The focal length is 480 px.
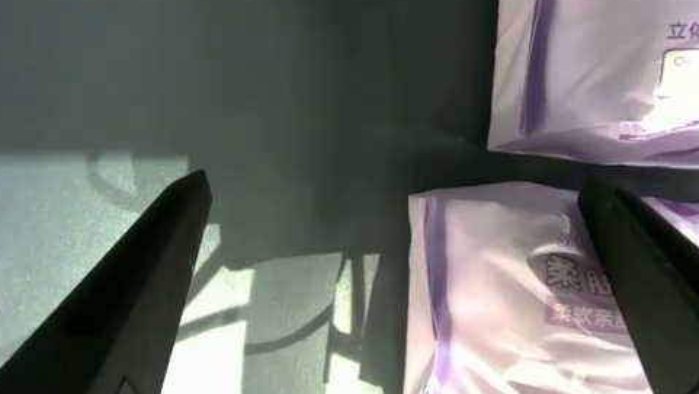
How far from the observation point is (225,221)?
18.1cm

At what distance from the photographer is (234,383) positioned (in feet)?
0.60

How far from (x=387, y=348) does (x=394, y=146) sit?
0.08 meters

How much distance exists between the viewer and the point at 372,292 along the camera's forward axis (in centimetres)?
19.3

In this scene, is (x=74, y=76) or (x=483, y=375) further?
(x=74, y=76)

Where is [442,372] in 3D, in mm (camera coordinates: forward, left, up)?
(127, -25, -48)

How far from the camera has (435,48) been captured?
0.20 m

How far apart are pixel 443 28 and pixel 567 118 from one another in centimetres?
7.9

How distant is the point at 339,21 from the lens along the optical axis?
187mm

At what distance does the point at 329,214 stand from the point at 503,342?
89 mm

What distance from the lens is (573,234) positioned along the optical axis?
123mm

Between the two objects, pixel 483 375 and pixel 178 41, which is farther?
pixel 178 41

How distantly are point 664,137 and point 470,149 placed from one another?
0.251 feet

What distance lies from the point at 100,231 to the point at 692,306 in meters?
0.18

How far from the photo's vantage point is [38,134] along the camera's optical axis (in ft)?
0.56

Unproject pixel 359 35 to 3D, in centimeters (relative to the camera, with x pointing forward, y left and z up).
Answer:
(18.9, -0.4, 6.3)

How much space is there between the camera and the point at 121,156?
0.572 feet

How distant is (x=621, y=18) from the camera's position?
4.80 inches

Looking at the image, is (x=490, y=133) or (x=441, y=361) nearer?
(x=441, y=361)

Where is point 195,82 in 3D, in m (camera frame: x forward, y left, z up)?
(0.178, 0.057, 0.042)

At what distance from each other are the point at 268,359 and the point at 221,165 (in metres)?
0.08
